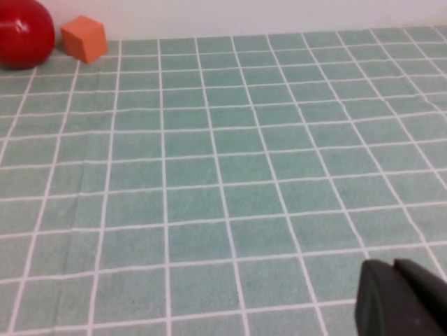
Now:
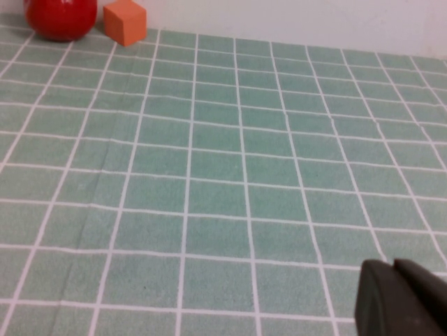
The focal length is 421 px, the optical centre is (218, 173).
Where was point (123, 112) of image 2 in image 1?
[95, 131]
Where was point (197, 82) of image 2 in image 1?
[163, 90]
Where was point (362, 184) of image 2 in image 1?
[332, 168]
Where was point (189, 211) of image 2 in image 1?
[169, 221]
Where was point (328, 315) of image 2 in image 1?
[311, 301]
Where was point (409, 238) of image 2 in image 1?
[382, 214]
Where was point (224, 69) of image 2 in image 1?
[189, 72]
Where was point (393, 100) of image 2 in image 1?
[357, 78]
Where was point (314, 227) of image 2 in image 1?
[290, 217]
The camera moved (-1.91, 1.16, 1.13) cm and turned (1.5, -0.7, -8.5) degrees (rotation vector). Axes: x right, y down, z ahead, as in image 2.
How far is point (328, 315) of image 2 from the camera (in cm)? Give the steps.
Match in image 1: (311, 301)
Lens distortion: small
With the camera's turn undone = (311, 301) rotated by (-1.5, 0.7, 8.5) degrees = (296, 326)
Parallax in x = 296 − 328 = -32 px
Pixels from centre = 296 − 218 = 78 px
Depth = (focal length × move right − pixels from centre × move ahead) ÷ parallax = (421 × (-1.91) − 78 × 1.13) ÷ (-32) = (-804.11 − 88.14) ÷ (-32) = -892.25 ÷ (-32) = 27.9 cm
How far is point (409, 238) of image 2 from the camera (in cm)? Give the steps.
Match in image 1: (382, 214)
Lens distortion: small
With the camera's turn undone = (382, 214) rotated by (-1.5, 0.7, 8.5) degrees = (380, 250)
Parallax in x = 380 − 409 = -29 px
Pixels from centre = 380 − 218 = 162 px
Depth = (focal length × move right − pixels from centre × move ahead) ÷ parallax = (421 × (-1.91) − 162 × 1.13) ÷ (-29) = (-804.11 − 183.06) ÷ (-29) = -987.17 ÷ (-29) = 34.0 cm
